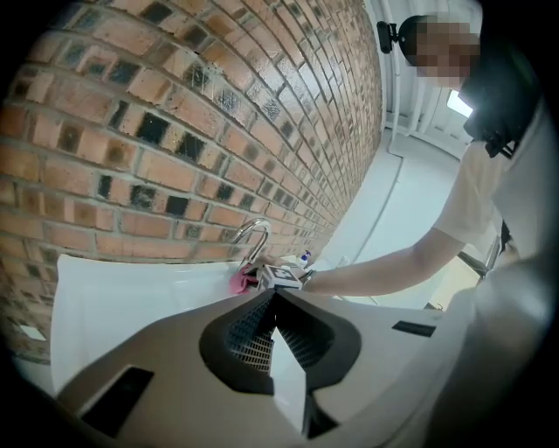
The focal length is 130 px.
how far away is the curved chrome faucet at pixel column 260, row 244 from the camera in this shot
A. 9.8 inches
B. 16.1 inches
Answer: B. 16.1 inches
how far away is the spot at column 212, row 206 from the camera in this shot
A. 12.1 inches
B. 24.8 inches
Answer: A. 12.1 inches
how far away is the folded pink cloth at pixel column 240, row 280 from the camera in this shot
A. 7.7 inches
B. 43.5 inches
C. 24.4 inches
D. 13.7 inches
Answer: D. 13.7 inches
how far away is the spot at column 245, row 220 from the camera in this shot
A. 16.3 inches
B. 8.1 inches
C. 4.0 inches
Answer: A. 16.3 inches
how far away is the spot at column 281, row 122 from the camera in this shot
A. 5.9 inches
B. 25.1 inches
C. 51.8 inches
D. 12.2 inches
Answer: D. 12.2 inches
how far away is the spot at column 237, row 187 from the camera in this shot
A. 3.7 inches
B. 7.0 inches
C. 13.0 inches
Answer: C. 13.0 inches
